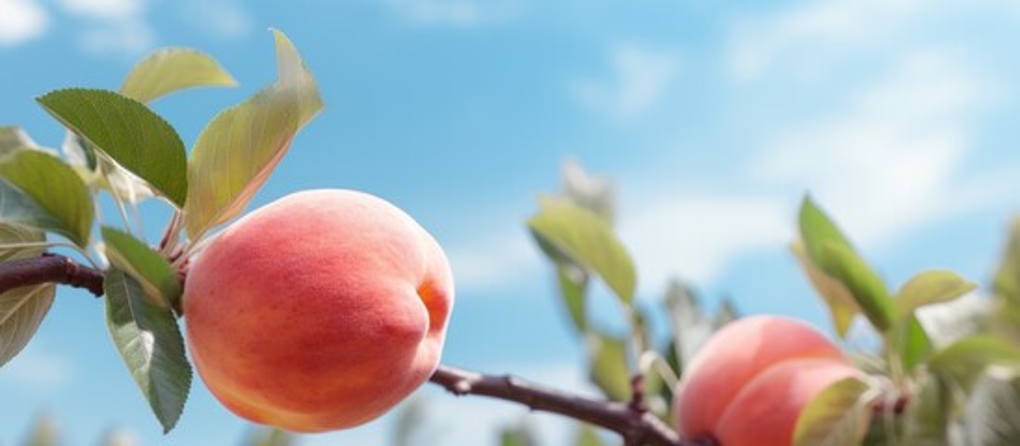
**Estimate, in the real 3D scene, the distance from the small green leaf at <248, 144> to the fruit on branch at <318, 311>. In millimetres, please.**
47 mm

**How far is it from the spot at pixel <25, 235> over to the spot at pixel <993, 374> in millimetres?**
327 mm

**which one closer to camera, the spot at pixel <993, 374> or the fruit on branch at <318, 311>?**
the fruit on branch at <318, 311>

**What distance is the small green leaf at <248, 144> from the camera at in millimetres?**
453 mm

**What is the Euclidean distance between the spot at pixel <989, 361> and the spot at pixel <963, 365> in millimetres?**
11 mm

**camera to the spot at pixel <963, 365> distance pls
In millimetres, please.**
604 mm

